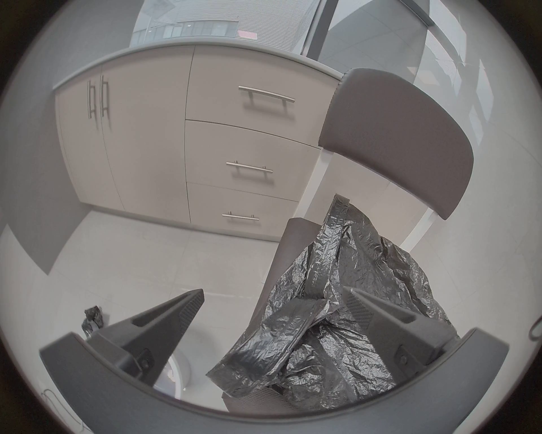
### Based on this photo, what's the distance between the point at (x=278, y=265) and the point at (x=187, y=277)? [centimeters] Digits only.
52.0

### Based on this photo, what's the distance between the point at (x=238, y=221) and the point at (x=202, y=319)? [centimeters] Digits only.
42.9

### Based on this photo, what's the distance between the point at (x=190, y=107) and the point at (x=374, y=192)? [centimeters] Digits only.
76.8

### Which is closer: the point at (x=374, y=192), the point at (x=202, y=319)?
point at (x=202, y=319)

